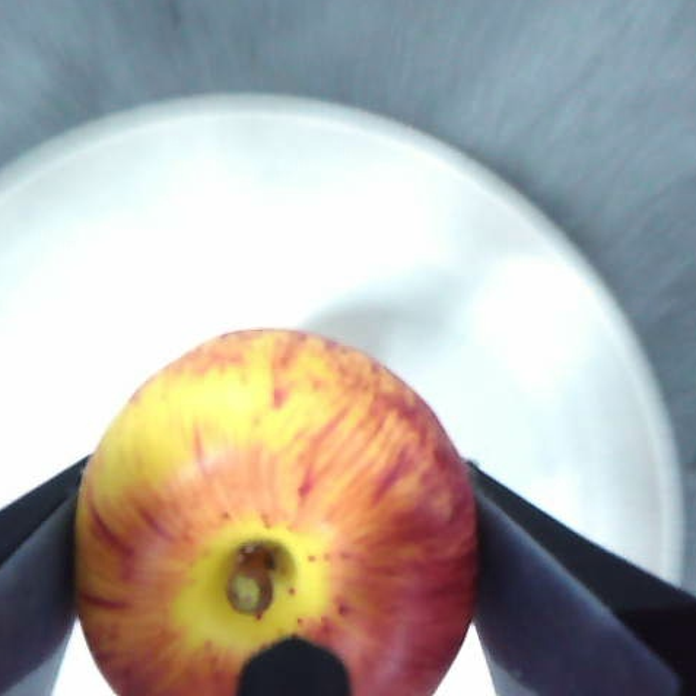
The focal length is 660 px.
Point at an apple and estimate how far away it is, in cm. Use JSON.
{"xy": [276, 492], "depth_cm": 9.0}
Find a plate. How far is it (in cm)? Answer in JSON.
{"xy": [178, 222], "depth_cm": 17.4}
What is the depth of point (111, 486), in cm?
9.6
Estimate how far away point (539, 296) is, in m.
0.158
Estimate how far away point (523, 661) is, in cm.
9.9
